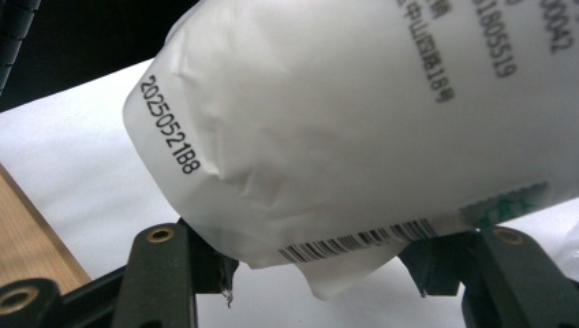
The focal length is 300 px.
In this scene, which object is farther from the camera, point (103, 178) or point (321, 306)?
point (103, 178)

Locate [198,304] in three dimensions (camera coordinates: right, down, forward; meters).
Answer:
(-0.042, 0.065, 0.138)

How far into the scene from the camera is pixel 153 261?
0.062 meters

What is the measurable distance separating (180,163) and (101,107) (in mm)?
283

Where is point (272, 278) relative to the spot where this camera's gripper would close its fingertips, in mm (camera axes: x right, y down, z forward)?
(-17, 50, 33)

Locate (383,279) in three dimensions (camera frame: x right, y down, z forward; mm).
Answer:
(45, 56, 142)

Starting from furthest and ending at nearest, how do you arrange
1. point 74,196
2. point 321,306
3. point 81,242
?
point 74,196 → point 81,242 → point 321,306

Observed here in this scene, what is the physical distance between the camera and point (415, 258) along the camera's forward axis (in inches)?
3.25

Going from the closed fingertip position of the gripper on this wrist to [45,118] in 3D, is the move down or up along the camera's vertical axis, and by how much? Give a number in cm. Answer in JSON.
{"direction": "up", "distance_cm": 5.0}

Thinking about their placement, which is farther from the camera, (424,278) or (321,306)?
(321,306)

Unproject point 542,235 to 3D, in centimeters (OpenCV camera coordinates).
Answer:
(13.3, 3.8, 15.4)

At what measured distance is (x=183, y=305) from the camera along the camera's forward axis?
0.052 meters

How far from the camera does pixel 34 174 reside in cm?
21.7

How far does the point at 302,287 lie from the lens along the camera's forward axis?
142mm

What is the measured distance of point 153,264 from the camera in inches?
2.39

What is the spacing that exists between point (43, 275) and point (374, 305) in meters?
0.172

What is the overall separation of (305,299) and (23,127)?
11.75 inches

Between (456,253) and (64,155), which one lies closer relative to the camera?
(456,253)

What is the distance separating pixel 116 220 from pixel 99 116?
146 millimetres

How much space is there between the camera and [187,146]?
0.064 metres

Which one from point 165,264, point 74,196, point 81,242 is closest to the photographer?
point 165,264

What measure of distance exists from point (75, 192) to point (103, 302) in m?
0.170

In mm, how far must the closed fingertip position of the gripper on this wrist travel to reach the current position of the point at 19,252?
177

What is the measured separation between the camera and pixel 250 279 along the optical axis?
5.74 inches

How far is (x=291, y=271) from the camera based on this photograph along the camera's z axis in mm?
148

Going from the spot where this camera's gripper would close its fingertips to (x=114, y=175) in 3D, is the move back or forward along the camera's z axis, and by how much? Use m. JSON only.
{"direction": "forward", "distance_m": 0.098}

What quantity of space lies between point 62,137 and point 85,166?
0.059m
